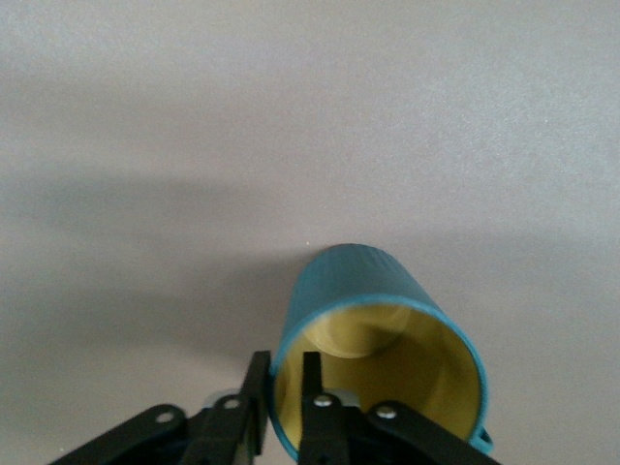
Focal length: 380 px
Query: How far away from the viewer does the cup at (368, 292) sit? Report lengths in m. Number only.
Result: 0.142
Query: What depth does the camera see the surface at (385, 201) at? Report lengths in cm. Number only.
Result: 21.6
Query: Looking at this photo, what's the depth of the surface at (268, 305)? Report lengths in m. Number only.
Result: 0.229
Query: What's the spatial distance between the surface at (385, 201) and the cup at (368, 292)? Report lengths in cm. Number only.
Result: 8.7
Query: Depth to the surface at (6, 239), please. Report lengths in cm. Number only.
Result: 22.6
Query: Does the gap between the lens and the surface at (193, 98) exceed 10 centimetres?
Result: Yes
